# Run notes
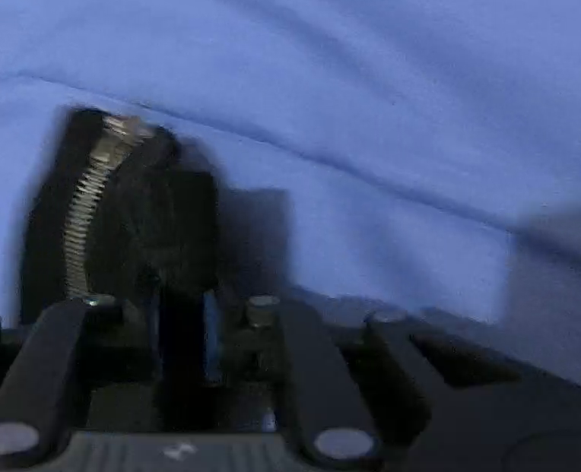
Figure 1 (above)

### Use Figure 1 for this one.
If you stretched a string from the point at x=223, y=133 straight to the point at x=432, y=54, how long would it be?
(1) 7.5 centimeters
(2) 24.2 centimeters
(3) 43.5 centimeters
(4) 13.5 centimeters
1

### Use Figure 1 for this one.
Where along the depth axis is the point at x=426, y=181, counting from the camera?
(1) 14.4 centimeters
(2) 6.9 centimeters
1

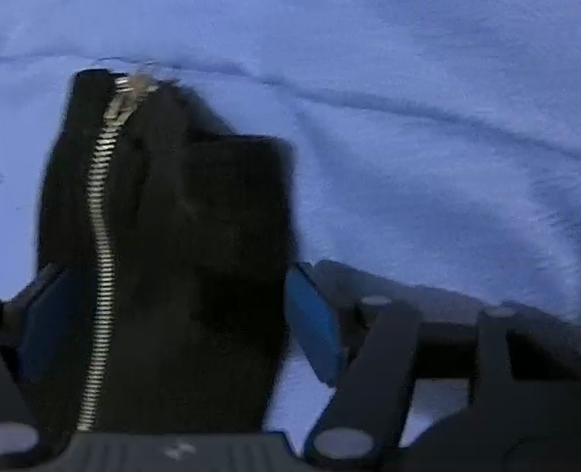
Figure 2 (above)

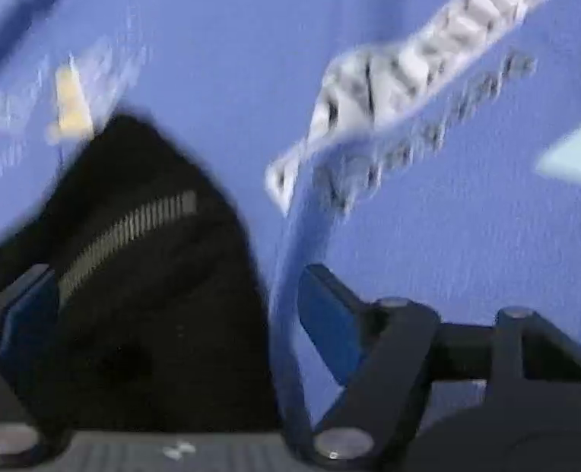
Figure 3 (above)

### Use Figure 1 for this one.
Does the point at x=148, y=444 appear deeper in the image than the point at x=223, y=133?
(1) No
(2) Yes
1

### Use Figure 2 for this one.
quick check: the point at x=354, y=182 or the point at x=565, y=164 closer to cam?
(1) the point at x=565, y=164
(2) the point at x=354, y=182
1

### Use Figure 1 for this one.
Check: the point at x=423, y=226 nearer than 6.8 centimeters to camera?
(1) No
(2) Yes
1

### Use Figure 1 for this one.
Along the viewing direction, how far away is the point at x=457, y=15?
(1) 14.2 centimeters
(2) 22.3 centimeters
1

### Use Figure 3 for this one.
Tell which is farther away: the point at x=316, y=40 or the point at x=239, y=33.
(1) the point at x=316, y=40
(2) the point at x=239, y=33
2

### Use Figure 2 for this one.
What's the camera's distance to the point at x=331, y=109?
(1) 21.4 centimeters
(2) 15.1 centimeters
2

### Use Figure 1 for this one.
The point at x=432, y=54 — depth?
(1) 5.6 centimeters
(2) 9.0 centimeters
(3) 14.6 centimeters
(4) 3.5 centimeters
3

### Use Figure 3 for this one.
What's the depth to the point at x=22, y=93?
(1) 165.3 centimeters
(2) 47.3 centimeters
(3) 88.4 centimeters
2

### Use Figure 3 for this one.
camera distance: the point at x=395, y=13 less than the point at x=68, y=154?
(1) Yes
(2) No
1

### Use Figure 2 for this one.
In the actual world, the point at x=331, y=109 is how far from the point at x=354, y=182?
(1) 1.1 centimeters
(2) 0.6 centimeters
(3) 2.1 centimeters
3

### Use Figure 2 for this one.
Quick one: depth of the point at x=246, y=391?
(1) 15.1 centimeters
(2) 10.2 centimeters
1

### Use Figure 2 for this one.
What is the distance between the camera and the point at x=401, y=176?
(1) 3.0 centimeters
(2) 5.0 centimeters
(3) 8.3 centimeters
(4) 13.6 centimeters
4

